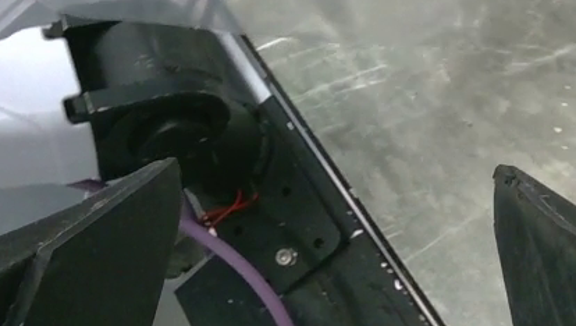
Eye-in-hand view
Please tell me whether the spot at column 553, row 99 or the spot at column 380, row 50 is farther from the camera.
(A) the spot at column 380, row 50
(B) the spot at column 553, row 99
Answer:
(A)
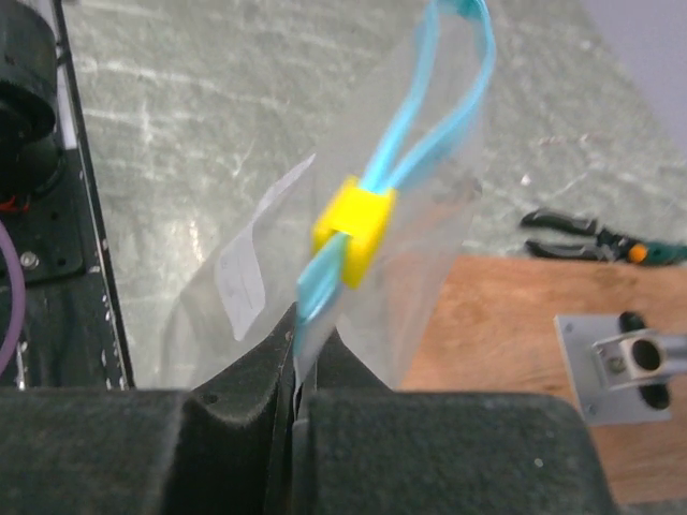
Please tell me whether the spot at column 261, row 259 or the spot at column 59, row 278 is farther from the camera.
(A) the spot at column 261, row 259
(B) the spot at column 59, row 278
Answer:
(A)
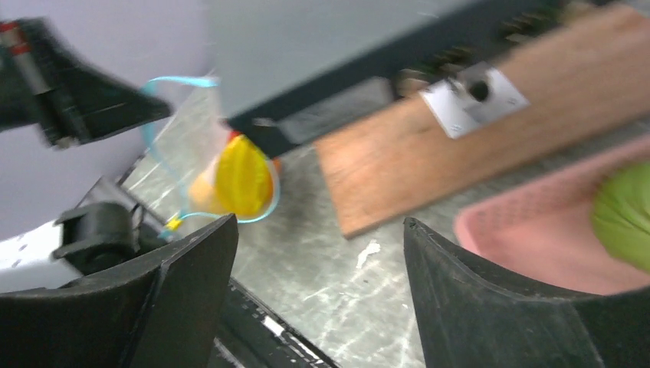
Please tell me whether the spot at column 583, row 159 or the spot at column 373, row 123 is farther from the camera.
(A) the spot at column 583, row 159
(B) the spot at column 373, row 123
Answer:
(B)
